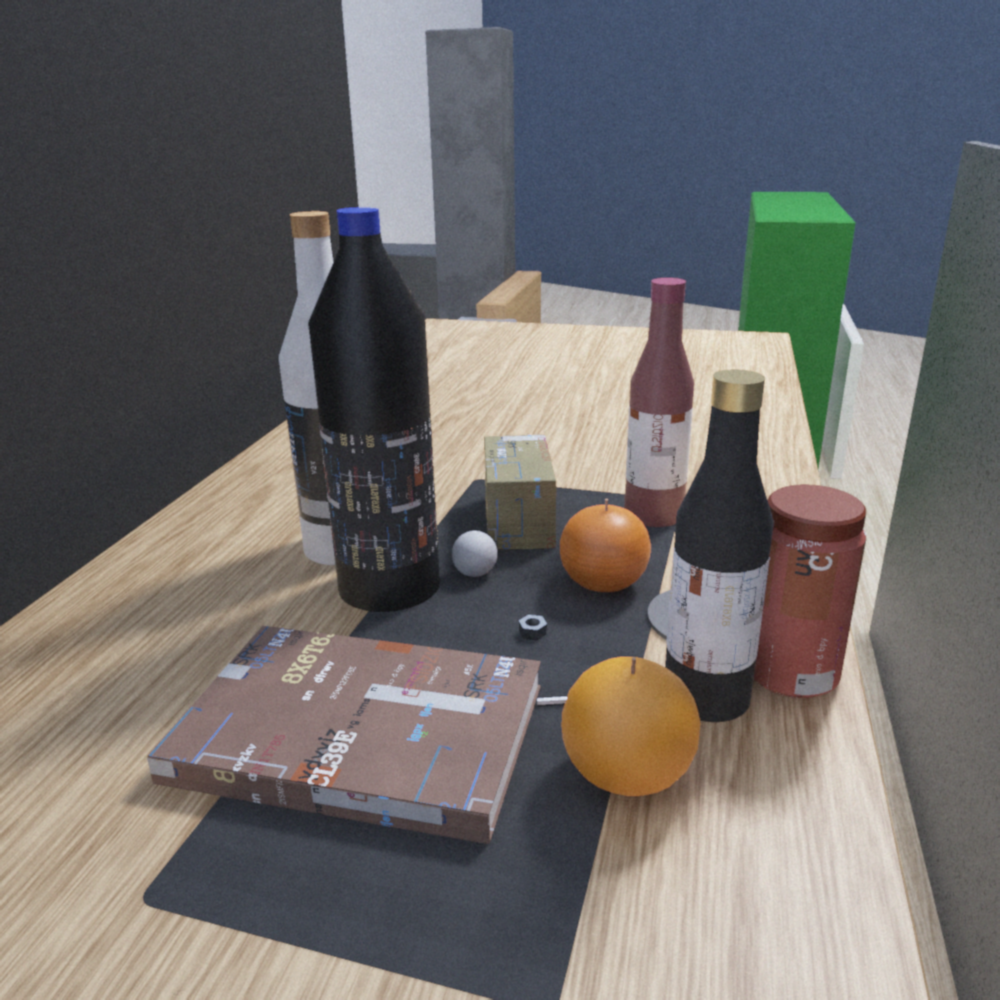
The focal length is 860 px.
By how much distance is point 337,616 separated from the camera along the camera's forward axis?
27.73 inches

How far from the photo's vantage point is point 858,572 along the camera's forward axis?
563 millimetres

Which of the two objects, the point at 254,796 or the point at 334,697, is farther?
the point at 334,697

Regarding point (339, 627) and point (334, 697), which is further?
point (339, 627)

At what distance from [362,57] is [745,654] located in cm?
441.4

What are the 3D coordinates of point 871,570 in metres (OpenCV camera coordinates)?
(0.841, 0.160, 1.948)

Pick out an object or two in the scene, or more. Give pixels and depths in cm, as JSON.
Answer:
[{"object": "jar", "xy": [809, 589], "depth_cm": 55.6}, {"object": "book", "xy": [357, 731], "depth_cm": 54.2}]

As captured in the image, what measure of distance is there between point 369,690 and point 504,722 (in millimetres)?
97

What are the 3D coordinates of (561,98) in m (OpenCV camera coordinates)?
(0.328, -2.140, 4.583)

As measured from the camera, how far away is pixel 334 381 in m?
0.631

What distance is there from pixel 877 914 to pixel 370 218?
528 millimetres

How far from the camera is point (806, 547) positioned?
0.547 m

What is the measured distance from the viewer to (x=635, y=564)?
0.699m

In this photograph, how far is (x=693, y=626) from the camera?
553 mm

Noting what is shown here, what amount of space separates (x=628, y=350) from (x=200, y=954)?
116.6cm

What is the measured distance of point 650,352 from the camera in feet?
2.576

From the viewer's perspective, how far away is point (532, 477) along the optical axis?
30.71 inches

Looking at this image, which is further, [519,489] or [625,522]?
[519,489]
